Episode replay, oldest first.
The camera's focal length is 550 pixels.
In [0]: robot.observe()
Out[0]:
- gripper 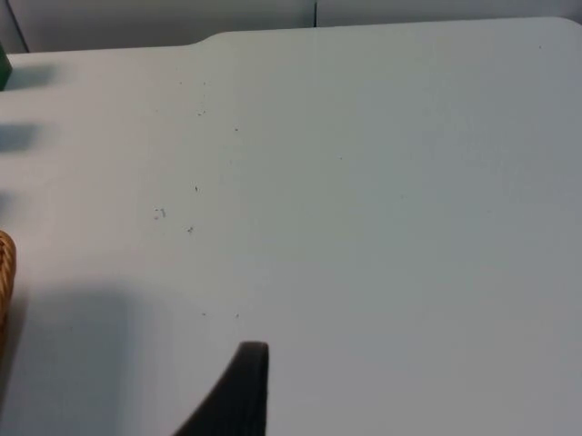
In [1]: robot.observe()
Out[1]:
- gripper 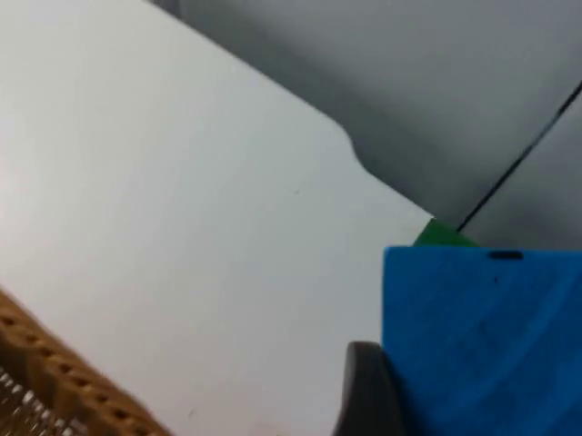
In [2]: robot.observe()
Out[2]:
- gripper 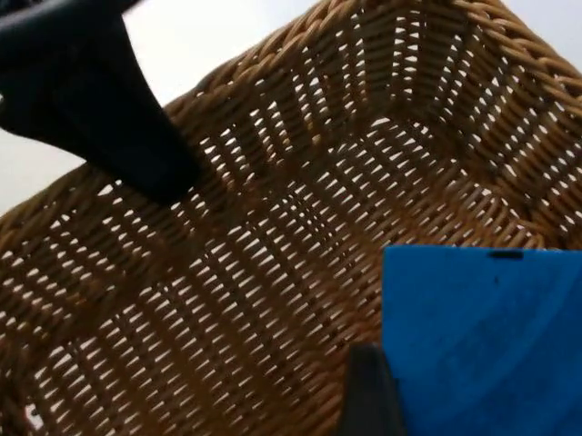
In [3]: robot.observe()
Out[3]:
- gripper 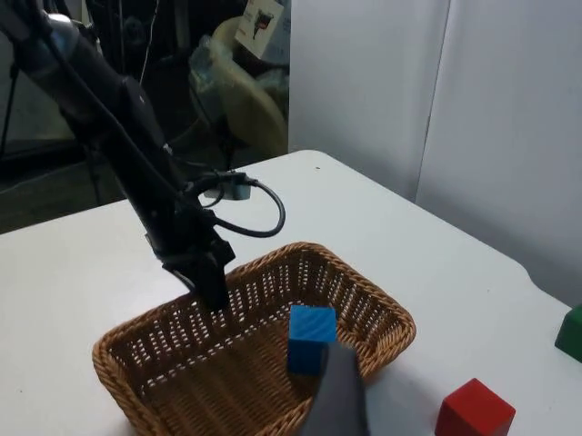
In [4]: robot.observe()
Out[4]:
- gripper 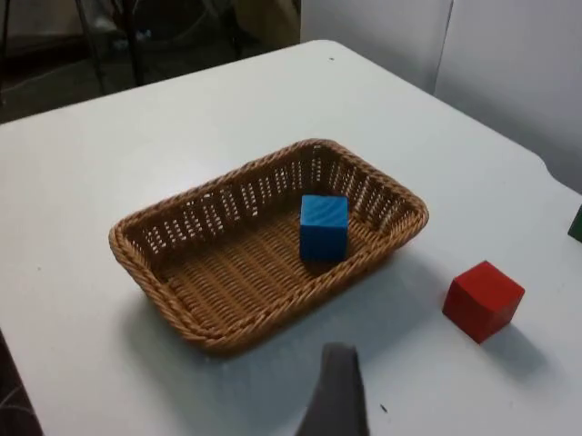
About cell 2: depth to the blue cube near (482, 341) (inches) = 4.6
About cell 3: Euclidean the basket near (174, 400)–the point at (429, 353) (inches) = 11.6
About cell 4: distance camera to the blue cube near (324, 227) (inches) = 22.5
